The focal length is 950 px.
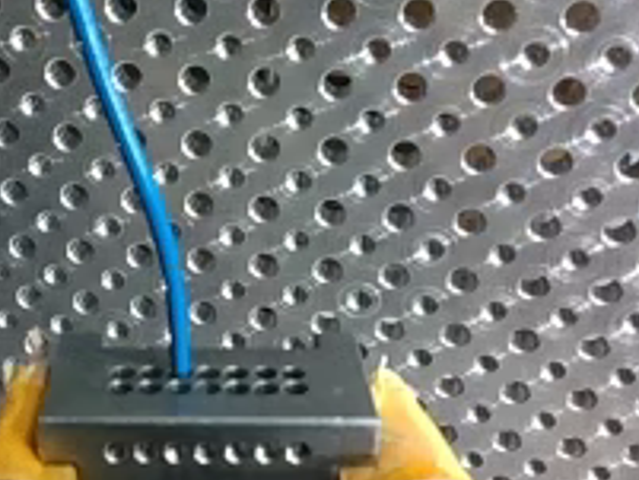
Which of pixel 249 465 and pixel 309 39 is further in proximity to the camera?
pixel 309 39

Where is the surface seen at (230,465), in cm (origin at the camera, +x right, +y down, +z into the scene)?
(-1.1, 2.7, 11.5)

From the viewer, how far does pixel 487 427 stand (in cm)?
32.3

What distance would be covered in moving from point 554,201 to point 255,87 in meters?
0.090

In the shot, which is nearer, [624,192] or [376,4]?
[376,4]

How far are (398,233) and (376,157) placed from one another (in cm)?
2.6

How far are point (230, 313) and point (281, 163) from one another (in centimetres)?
5.6

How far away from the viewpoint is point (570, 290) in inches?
11.60

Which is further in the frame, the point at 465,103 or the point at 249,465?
the point at 465,103

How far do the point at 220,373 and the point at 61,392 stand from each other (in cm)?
2.1

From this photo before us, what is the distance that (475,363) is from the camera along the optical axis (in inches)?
12.27

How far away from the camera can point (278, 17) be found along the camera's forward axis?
0.858 ft

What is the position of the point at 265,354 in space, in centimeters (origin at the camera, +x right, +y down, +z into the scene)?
(-0.7, 1.5, 12.8)

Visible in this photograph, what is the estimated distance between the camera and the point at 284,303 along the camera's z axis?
0.305 metres

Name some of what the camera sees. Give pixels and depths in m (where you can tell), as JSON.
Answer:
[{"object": "grey connector", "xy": [211, 395], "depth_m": 0.118}, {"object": "blue cable", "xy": [119, 103]}]

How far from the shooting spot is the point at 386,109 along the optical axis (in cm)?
27.1

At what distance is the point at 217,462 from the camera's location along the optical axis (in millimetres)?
115

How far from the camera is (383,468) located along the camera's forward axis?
11.7 cm
